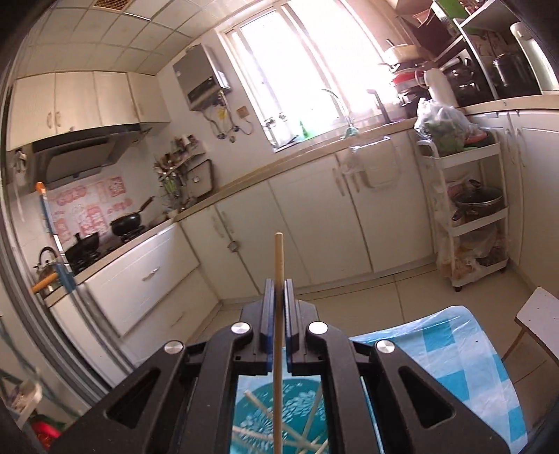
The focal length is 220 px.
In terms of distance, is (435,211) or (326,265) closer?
(435,211)

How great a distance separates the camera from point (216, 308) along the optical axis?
1.497 metres

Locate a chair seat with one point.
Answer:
(538, 314)

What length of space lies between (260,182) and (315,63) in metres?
1.085

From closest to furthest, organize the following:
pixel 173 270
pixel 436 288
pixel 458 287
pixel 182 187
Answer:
pixel 458 287 → pixel 436 288 → pixel 173 270 → pixel 182 187

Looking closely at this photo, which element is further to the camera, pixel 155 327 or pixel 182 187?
pixel 182 187

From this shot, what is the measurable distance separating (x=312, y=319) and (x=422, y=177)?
1026mm

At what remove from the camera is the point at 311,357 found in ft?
0.231

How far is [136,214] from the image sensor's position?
4.184 feet

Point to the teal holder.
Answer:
(297,401)

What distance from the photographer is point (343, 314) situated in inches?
39.73

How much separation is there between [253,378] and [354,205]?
34.09 inches

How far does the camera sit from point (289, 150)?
151.5 centimetres

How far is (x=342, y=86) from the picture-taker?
1230mm

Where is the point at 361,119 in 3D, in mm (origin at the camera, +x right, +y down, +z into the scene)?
(579, -812, 1283)

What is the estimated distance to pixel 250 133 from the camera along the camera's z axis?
5.002ft

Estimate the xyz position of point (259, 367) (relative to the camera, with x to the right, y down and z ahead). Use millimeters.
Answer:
(-8, 50, 69)

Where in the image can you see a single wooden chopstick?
[278, 258]

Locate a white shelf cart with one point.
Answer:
(464, 209)

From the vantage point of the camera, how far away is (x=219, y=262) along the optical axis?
138.4cm

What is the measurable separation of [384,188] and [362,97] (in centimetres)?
82.3
